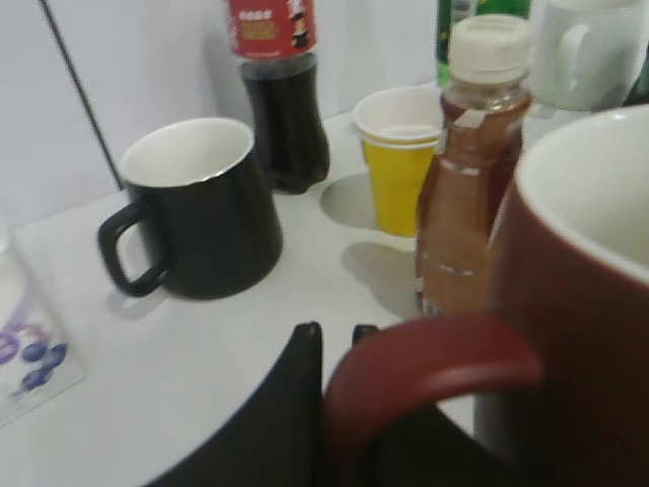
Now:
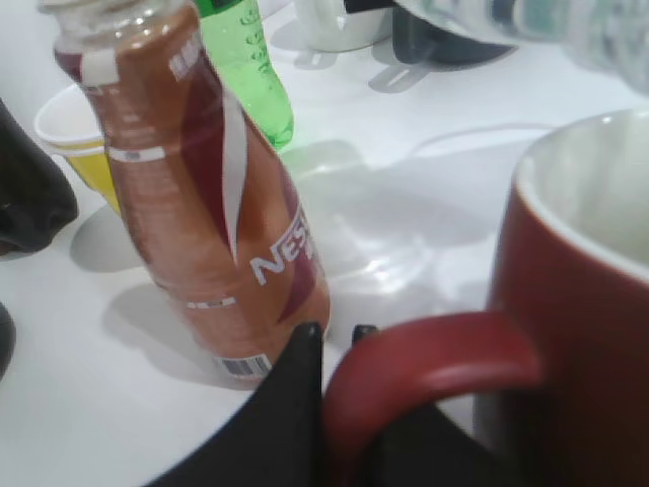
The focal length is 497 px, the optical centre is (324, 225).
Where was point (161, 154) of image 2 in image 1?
[476, 173]
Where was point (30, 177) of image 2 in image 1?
[313, 143]
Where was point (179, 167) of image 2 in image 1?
[484, 184]
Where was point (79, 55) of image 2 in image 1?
[463, 109]
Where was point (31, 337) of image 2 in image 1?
[292, 251]
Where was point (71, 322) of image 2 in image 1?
[319, 250]
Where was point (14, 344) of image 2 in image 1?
[280, 254]
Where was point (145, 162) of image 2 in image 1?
[464, 175]
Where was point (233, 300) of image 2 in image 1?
[471, 274]
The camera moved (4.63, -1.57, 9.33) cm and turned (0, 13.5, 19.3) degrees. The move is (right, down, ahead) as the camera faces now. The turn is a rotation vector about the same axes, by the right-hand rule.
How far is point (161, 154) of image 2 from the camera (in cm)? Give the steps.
In image 1: (476, 173)
Lens distortion: small
Without the rotation = (476, 173) rotated by (0, -13.5, -19.3) degrees = (332, 149)
Parallax in x = 332 − 161 = 171 px
Pixels from centre = 332 − 324 = 8 px
Depth = (focal length × move right − pixels from centre × move ahead) / parallax = (497 × 4.63 − 8 × 9.33) / 171 = (2301.11 − 74.64) / 171 = 2226.47 / 171 = 13.0 cm
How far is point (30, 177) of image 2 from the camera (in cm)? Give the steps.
In image 1: (313, 143)
Lens distortion: small
Without the rotation = (313, 143) rotated by (0, -13.5, -19.3) degrees = (167, 168)
Parallax in x = 167 − 30 = 137 px
Pixels from centre = 167 − 324 = -157 px
Depth = (focal length × move right − pixels from centre × move ahead) / parallax = (497 × 4.63 − (-157) × 9.33) / 137 = (2301.11 − (-1464.81)) / 137 = 3765.92 / 137 = 27.5 cm
